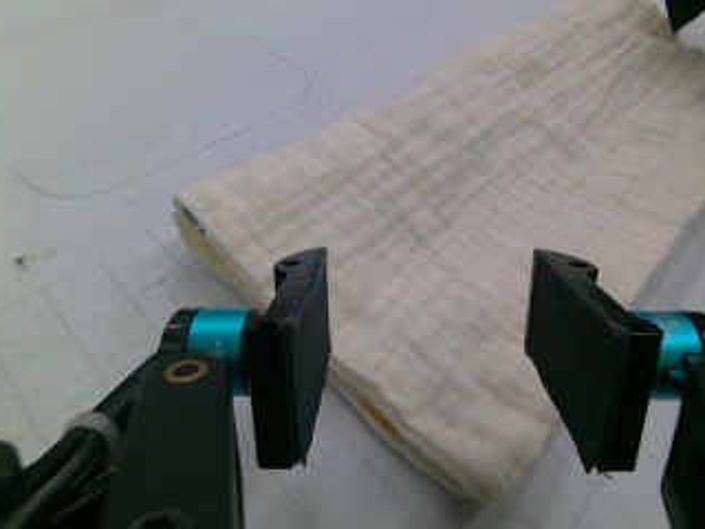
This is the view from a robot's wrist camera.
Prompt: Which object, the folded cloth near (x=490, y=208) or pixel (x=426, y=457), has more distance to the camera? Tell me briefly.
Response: Farther: the folded cloth near (x=490, y=208)

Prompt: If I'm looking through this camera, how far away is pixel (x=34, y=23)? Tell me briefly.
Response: Depth: 301mm.

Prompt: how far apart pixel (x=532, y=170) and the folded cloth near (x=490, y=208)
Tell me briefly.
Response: About 35mm apart.

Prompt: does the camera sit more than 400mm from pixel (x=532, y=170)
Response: no

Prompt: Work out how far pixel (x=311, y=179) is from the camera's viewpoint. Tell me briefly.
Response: Approximately 173mm.

